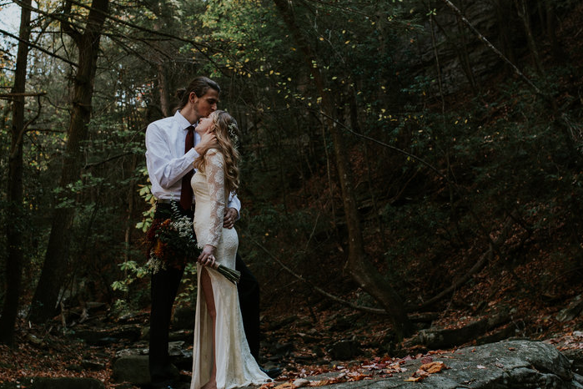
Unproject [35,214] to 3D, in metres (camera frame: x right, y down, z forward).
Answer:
(-5.65, 0.43, 13.91)

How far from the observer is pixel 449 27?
1993cm

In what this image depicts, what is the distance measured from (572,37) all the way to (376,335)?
33.8 feet

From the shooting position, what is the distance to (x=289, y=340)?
44.0 feet

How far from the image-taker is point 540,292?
1059cm

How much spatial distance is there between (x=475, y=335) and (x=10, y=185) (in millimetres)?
8737

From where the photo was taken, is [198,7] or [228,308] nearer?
[228,308]

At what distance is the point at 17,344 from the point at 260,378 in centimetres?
898

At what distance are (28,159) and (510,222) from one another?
11176 mm

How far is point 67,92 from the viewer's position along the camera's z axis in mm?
24837

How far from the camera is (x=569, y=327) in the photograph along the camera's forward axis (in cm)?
900

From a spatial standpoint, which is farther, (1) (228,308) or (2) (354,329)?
(2) (354,329)

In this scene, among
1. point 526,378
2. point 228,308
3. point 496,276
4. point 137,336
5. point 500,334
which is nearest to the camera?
point 526,378

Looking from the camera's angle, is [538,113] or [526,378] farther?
[538,113]

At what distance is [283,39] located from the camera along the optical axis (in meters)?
16.6

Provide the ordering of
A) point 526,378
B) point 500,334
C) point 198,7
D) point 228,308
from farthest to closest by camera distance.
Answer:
point 198,7, point 500,334, point 228,308, point 526,378

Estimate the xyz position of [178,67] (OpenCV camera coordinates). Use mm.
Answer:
(-1903, -2149, 10698)

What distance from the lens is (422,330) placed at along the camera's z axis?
34.1ft

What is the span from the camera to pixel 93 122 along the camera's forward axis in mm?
13887

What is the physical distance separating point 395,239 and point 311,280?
223cm

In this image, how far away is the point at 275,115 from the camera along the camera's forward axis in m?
10.3

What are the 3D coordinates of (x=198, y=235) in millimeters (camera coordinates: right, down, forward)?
(-678, 302, 4651)

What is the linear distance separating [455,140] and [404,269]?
309 centimetres
